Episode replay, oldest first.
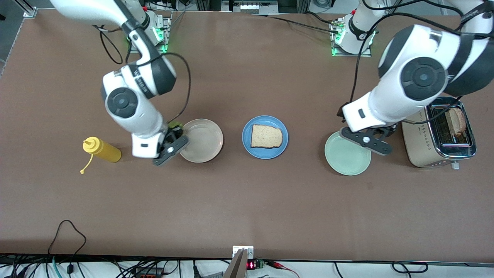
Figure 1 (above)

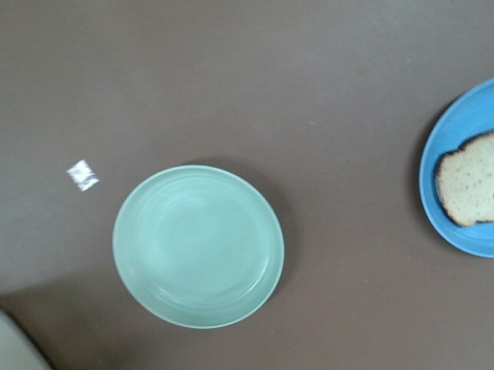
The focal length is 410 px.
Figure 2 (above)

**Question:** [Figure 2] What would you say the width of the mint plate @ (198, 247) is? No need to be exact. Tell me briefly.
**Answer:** 202 millimeters

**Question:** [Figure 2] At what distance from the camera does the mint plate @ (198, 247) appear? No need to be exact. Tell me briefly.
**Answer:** Estimated at 490 millimeters.

